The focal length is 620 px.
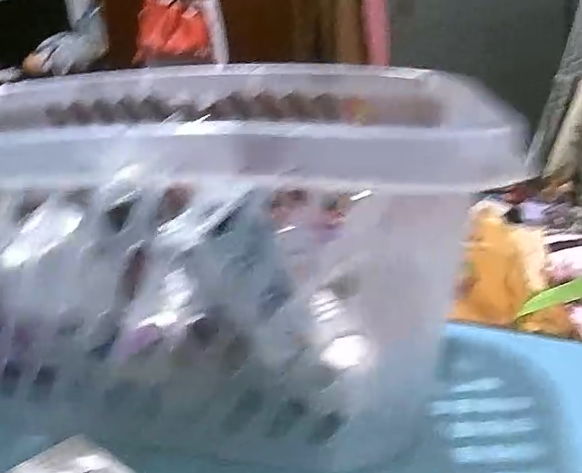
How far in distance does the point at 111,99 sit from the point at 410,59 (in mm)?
2319

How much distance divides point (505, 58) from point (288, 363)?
250.8 cm

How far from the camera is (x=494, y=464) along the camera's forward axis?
0.224 metres

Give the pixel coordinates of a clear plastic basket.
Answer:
(151, 112)

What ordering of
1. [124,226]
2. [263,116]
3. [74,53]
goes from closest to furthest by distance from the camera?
[124,226] → [263,116] → [74,53]

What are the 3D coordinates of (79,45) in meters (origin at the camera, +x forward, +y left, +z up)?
(2.508, 0.868, 0.850)

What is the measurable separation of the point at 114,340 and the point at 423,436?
0.128 metres

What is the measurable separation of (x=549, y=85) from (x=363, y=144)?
8.421 ft

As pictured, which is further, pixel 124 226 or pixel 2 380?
pixel 2 380

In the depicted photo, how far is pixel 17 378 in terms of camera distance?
8.88 inches

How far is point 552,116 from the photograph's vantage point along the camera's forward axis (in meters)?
1.686

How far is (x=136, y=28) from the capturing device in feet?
7.754

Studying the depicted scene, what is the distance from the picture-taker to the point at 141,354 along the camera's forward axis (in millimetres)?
207

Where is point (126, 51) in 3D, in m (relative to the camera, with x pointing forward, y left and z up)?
(2.406, 0.630, 0.767)

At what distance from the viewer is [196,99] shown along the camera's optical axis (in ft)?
1.115

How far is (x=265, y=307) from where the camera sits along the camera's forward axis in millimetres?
193

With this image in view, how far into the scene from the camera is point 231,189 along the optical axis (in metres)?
0.177

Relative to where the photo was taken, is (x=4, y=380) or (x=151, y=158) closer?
(x=151, y=158)
